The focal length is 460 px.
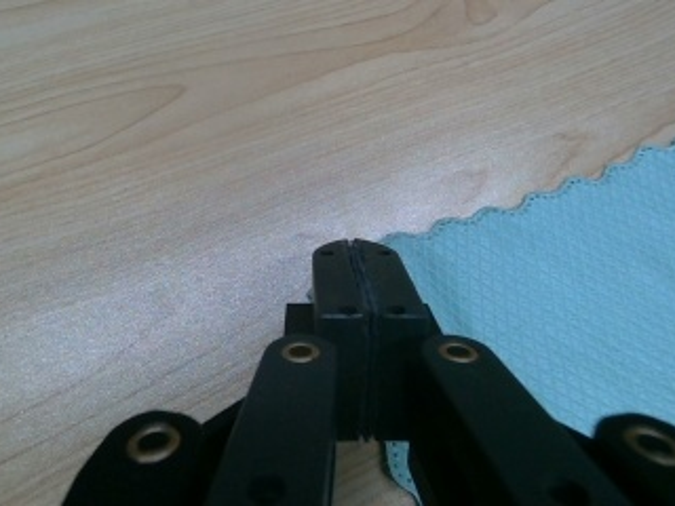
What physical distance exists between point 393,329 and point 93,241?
0.266 ft

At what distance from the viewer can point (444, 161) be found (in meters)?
0.135

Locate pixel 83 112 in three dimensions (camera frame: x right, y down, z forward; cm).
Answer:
(-7.4, -4.1, 12.8)

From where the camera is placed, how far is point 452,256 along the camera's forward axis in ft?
0.402

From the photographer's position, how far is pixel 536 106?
147mm

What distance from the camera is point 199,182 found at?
0.123m

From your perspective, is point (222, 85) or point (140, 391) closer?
point (140, 391)

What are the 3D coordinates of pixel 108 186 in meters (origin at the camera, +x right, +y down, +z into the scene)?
(-0.062, -0.018, 0.119)

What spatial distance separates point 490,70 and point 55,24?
14.1cm

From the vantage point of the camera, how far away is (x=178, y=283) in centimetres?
11.1

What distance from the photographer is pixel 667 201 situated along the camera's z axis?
13.7 cm

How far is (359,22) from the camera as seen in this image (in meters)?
0.154

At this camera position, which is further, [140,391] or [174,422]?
[140,391]

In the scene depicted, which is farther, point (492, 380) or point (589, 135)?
point (589, 135)

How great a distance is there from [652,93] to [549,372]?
10.4cm

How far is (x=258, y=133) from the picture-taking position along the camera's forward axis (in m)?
0.132

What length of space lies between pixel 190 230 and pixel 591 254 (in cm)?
10.7
